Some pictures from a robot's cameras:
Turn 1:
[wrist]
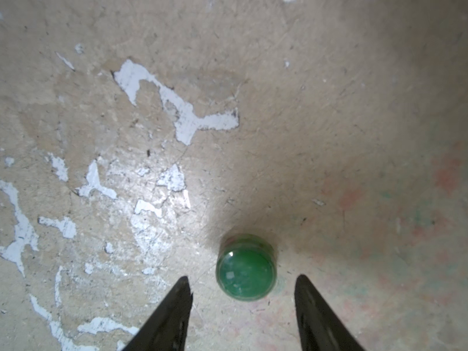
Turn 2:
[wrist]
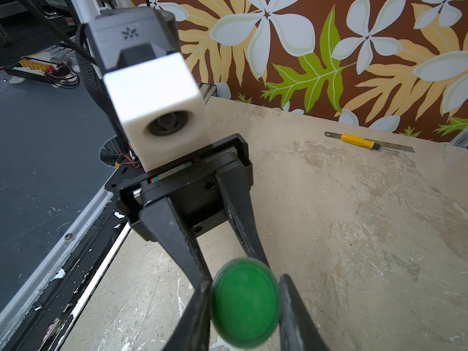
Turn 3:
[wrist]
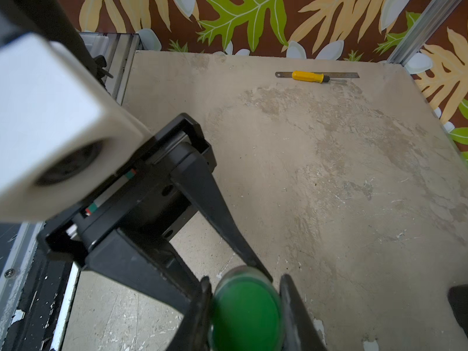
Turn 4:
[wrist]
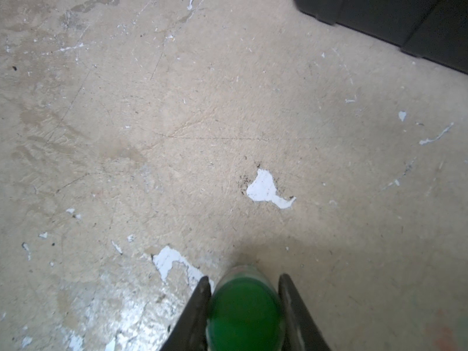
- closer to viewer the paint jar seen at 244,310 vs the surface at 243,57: The paint jar seen at 244,310
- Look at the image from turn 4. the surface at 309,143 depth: 135 millimeters
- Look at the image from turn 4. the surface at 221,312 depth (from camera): 78 millimeters
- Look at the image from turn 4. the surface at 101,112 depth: 153 millimeters
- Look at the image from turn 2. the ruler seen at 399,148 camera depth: 480 millimeters
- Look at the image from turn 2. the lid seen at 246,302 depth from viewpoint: 87 millimeters
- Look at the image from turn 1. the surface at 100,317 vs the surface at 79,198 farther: The surface at 100,317
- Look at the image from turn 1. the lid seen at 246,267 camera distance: 102 millimeters
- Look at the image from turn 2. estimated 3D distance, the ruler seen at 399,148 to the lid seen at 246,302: 582 millimeters
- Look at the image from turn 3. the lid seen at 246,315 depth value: 77 millimeters
